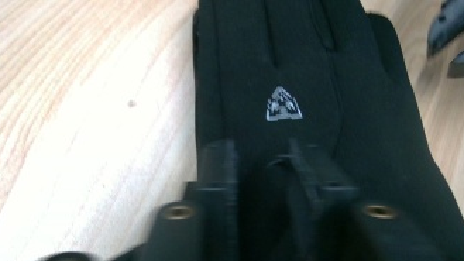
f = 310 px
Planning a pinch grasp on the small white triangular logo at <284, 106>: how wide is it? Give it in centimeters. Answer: Somewhere near 1.3 centimeters.
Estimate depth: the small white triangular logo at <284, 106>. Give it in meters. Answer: About 0.129 meters from the camera.
